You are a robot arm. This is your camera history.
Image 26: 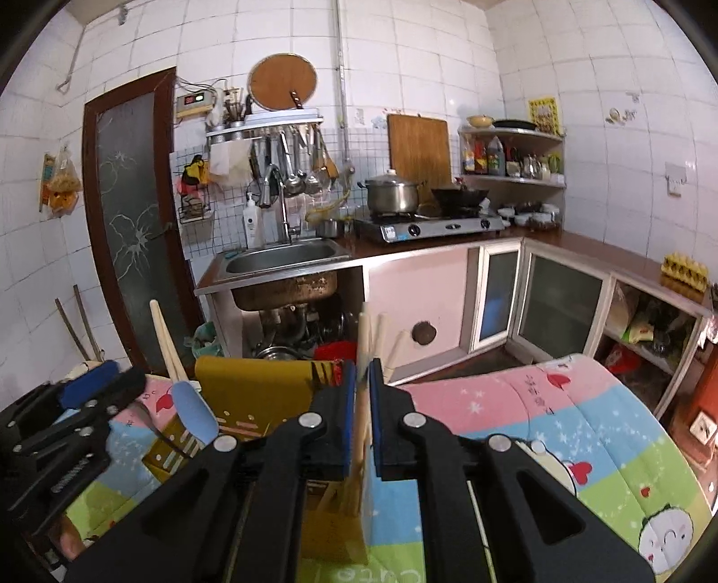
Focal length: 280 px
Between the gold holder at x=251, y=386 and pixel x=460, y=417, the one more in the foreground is the gold holder at x=251, y=386.
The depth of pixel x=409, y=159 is 150.2 cm.
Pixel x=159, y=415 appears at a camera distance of 29.8 cm.
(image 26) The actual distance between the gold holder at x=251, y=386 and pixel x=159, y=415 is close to 27.7 cm.
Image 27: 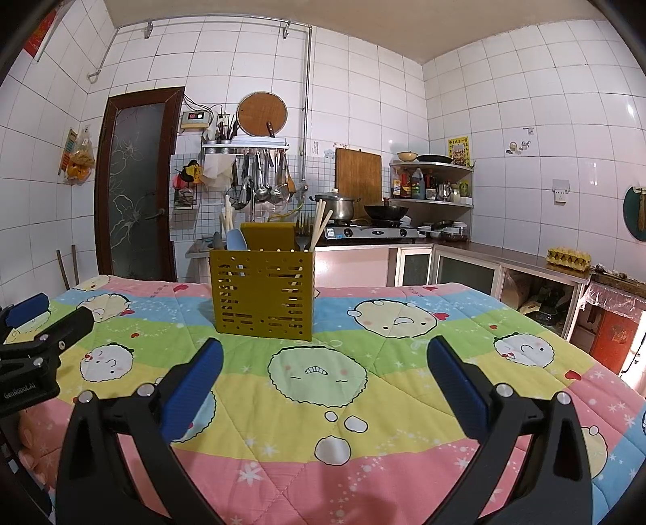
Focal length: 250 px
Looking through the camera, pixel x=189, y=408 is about 7.0 cm away.
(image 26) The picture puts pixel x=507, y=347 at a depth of 152.7 cm.
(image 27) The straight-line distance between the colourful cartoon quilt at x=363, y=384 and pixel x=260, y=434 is 12.6 cm.
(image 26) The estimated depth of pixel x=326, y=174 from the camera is 132.4 cm.
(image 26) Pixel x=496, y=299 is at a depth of 137.0 cm.
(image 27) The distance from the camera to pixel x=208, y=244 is 130.2 cm.
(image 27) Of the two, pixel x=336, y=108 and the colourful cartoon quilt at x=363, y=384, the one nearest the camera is the colourful cartoon quilt at x=363, y=384.
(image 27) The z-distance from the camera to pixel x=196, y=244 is 125.3 cm.
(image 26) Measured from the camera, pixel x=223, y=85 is 100.2 cm away.
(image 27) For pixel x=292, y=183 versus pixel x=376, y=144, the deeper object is pixel x=376, y=144.
